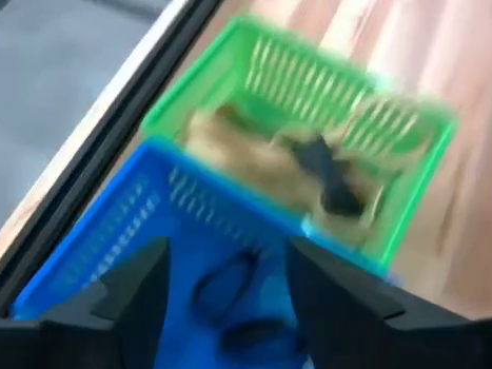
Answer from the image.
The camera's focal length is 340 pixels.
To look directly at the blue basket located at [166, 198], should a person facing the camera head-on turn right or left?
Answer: Right.
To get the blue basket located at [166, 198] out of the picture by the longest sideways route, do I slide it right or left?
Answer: Right.
